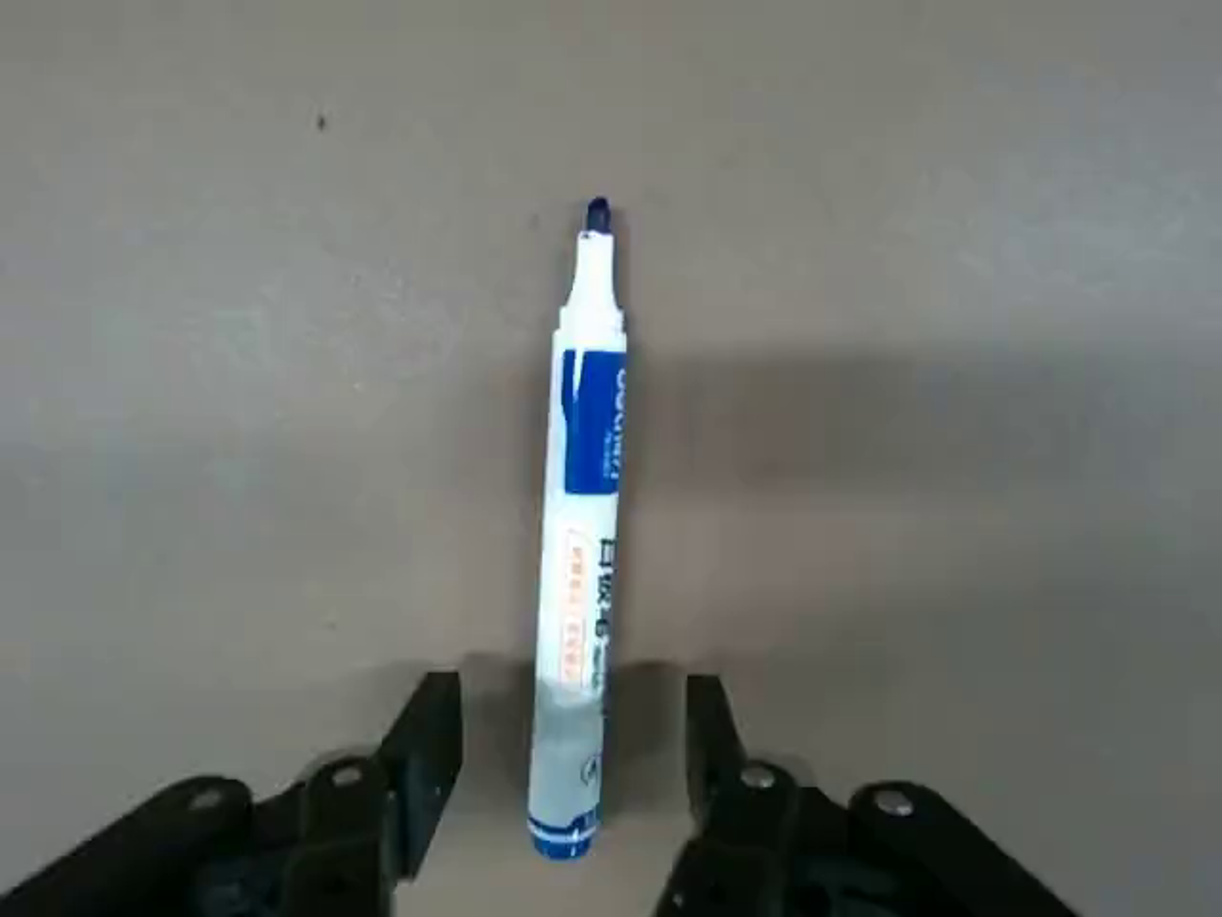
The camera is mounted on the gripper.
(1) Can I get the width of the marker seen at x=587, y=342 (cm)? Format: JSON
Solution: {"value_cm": 1.4}
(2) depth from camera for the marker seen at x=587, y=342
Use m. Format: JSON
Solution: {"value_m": 0.142}
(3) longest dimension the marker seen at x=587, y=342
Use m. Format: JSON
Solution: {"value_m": 0.137}
